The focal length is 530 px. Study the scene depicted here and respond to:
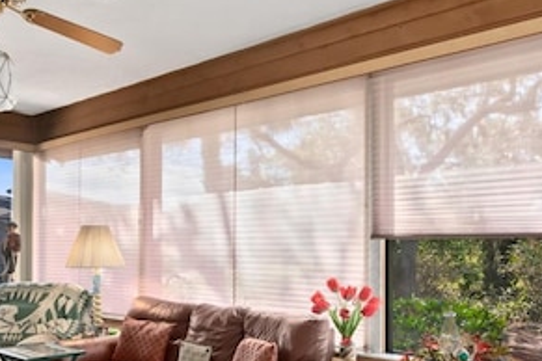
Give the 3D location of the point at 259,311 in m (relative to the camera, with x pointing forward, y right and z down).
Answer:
(3.73, -0.07, 0.94)

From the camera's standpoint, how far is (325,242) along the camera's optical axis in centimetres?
366

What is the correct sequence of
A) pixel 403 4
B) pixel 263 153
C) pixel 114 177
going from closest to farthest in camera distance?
pixel 403 4
pixel 263 153
pixel 114 177

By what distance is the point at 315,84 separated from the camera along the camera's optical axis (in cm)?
381

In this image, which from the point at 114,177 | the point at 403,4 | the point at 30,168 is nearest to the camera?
the point at 403,4

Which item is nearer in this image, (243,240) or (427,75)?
(427,75)

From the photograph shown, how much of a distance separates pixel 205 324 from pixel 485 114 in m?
2.39

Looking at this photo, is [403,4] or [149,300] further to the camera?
[149,300]

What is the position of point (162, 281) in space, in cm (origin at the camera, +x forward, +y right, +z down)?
(488, -94, 94)

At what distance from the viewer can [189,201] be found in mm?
4728

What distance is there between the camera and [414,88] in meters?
3.34

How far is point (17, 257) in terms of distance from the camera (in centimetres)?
645

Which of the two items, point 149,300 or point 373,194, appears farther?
point 149,300

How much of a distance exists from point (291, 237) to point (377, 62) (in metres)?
1.37

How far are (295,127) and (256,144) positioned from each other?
0.41 meters

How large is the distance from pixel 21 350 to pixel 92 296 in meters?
1.36

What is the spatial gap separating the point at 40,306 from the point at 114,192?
1263mm

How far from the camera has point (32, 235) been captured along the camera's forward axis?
6.58 meters

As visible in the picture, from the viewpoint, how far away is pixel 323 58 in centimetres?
366

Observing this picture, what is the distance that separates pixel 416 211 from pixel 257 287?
4.79 feet

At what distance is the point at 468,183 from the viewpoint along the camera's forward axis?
300 cm

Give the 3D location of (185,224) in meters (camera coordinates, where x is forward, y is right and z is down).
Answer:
(4.74, -0.71, 0.40)

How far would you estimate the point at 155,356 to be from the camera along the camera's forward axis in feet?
13.0
